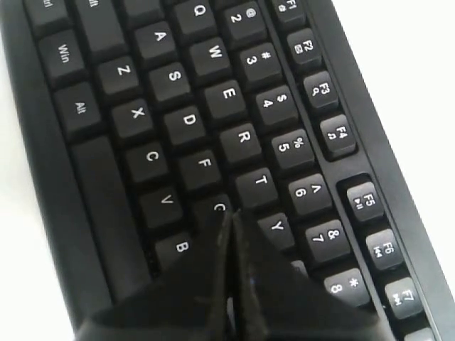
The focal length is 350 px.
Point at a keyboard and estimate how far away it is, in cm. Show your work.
Position in the image: (169, 111)
Edge pixels: (32, 170), (399, 170)
Span in the image = 399 - 32 = 367 px
Real span ≈ 14.8 cm
Depth = focal length × real span / span in the image = 350 × 14.8 / 367 = 14.1 cm
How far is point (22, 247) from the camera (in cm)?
15.1
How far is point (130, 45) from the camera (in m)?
0.145
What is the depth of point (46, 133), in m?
0.144
